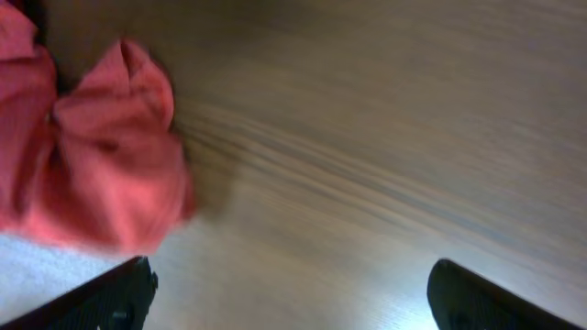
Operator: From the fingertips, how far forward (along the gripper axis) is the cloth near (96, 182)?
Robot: approx. 128 mm
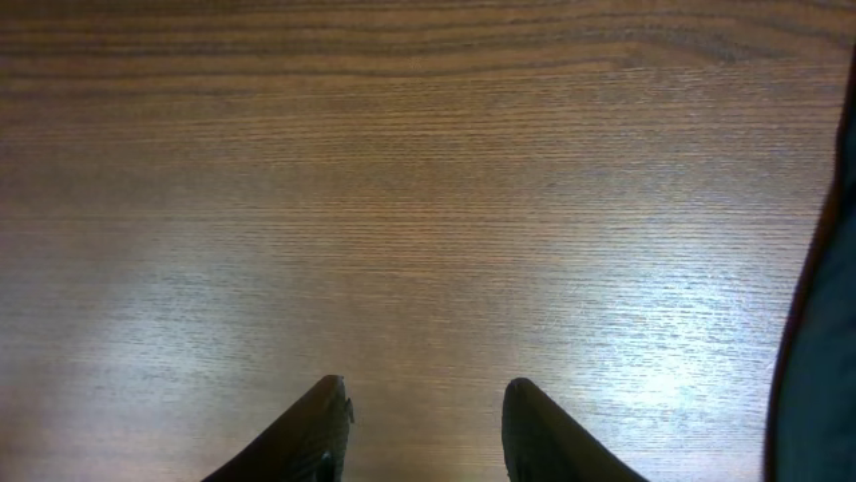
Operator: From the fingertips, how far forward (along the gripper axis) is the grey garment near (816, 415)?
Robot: approx. 105 mm
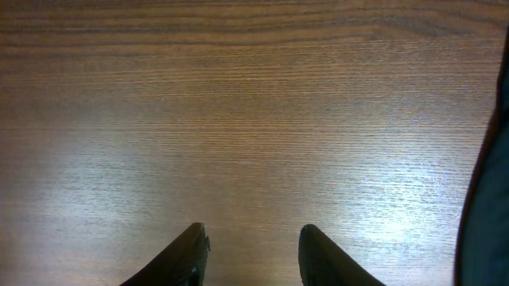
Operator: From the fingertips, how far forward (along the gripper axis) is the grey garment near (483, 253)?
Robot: approx. 104 mm
